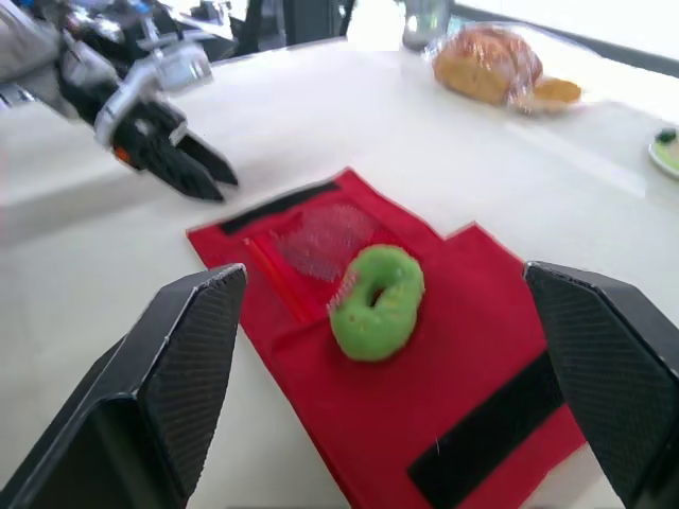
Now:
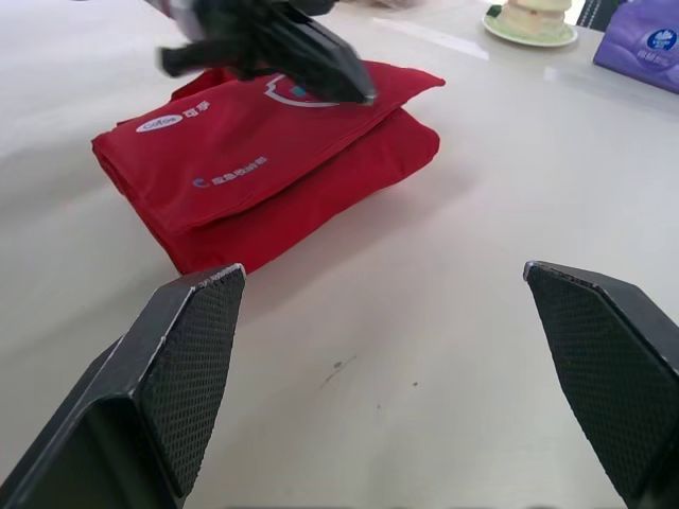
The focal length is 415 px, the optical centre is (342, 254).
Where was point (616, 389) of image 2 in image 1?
on the gripper
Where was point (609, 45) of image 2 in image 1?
out of view
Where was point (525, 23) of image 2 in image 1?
out of view
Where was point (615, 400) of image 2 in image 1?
on the gripper
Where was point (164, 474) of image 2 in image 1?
on the gripper
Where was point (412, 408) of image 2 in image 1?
out of view
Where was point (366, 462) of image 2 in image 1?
out of view
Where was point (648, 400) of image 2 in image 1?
on the gripper
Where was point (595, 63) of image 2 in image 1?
out of view
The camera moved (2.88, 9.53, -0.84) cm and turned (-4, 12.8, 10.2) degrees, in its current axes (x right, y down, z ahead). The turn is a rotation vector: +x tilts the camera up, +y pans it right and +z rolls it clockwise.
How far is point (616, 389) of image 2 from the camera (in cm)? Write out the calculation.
Match in image 1: it moves with the camera, so can't triangulate
Depth ≈ 6.8 cm
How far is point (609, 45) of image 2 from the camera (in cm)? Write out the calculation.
Match in image 1: out of view, so can't triangulate
Depth ≈ 45.7 cm
